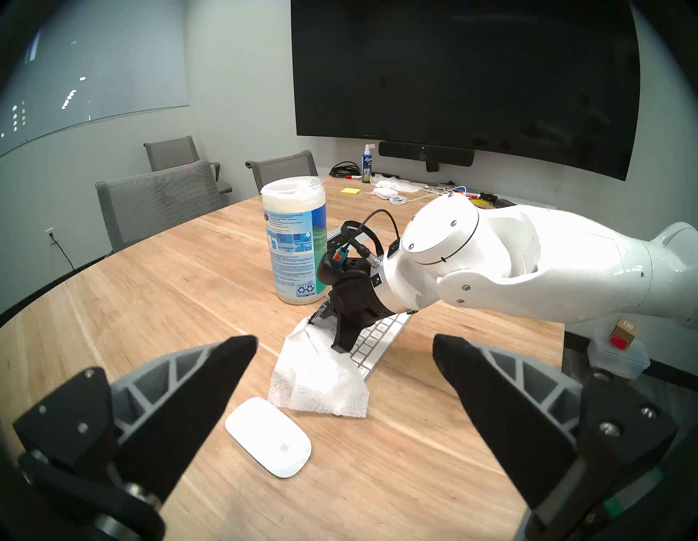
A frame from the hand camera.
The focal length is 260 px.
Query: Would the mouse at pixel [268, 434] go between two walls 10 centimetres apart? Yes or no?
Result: Yes.
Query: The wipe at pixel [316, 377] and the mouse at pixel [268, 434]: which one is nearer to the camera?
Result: The mouse.
